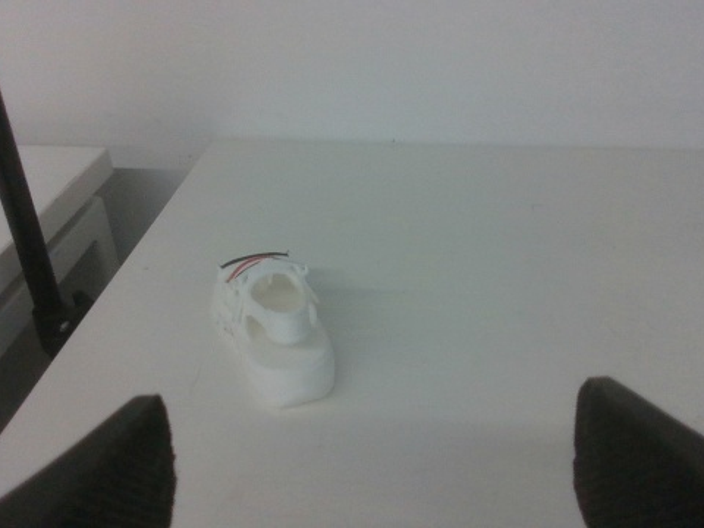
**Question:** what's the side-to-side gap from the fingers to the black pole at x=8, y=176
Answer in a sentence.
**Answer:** Lining my fingers up with the black pole at x=8, y=176 takes a sideways move of 22.8 cm left.

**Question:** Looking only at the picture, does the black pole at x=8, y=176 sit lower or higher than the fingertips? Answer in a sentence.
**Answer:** In the picture, the black pole at x=8, y=176 appears higher than the fingertips.

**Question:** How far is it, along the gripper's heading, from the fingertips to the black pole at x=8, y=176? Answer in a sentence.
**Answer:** The remaining forward travel before the fingers are even with the black pole at x=8, y=176 is 32.3 cm.

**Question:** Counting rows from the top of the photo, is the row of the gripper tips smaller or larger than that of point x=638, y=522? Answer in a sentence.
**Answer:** The row number is smaller for the gripper tips.

